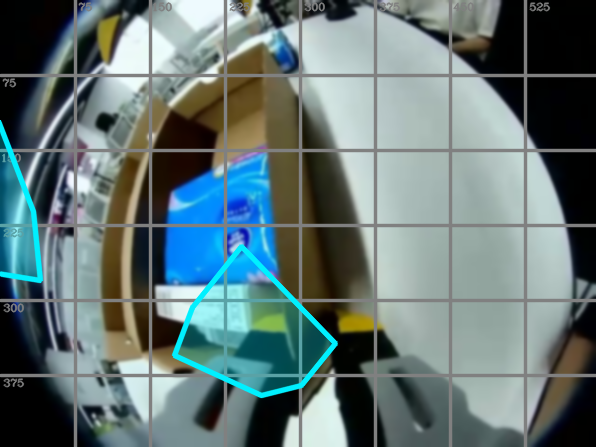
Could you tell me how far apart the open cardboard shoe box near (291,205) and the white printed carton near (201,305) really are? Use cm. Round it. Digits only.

9

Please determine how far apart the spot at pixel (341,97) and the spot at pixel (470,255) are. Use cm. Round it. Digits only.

21

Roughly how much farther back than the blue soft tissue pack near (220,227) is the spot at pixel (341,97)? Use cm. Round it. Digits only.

7

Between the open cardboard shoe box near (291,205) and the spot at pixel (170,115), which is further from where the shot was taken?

spot at pixel (170,115)

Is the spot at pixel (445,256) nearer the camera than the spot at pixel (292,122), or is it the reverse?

spot at pixel (445,256)

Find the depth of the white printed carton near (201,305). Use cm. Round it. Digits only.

11

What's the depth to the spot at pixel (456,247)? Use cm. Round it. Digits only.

12

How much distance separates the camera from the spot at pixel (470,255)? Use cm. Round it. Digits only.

12

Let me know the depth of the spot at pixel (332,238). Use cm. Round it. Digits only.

16

